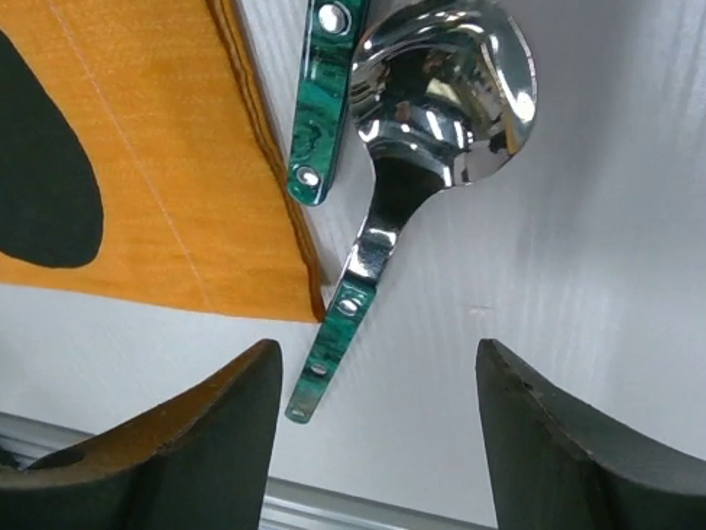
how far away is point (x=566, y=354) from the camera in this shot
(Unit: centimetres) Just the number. 18.2
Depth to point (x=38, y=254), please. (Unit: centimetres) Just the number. 23.9
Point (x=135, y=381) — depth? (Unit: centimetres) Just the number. 30.5
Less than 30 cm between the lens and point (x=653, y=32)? Yes
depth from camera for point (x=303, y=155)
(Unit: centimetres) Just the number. 15.2
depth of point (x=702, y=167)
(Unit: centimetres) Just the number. 12.3
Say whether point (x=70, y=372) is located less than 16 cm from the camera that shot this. No
